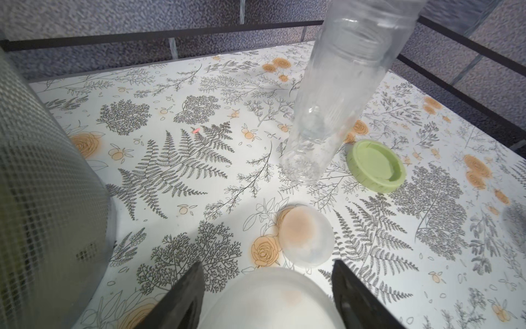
Prompt: Does the right half of the photo contain less or more of the pale green lid located at [376, 165] than the left half? Return JSON.
Response: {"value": "more"}

Prompt: Scanning the photo from top to bottom, do you reach the smaller frosted lid located at [306, 236] before the pale green lid located at [376, 165]? Return JSON.
Response: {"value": "no"}

Prompt: To approach the smaller frosted lid located at [306, 236] from its side facing away from the gripper, should you come in from the left or right, in the camera's view? Return JSON.
Response: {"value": "right"}

